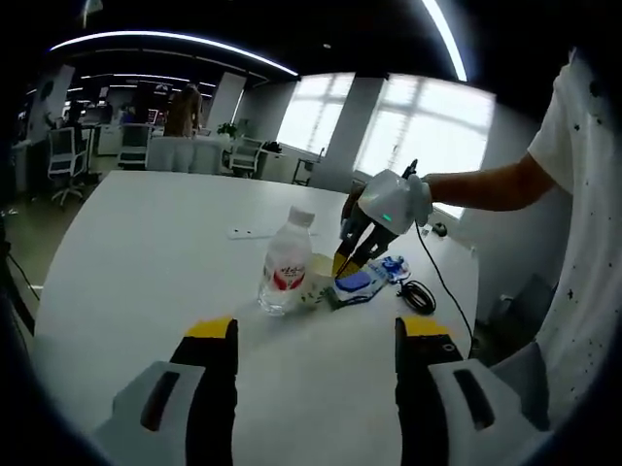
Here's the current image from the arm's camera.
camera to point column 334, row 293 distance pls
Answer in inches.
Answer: About 15.0 in.
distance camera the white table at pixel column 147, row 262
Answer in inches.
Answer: 10.8 in.
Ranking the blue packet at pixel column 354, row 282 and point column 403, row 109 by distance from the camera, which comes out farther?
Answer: That's point column 403, row 109.
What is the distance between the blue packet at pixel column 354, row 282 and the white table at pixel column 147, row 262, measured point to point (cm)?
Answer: About 43.4 cm, straight-line.
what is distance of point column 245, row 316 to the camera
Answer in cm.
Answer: Point column 245, row 316 sits about 27.9 cm away.
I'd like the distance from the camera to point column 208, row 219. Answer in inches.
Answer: The camera is 19.8 in from point column 208, row 219.
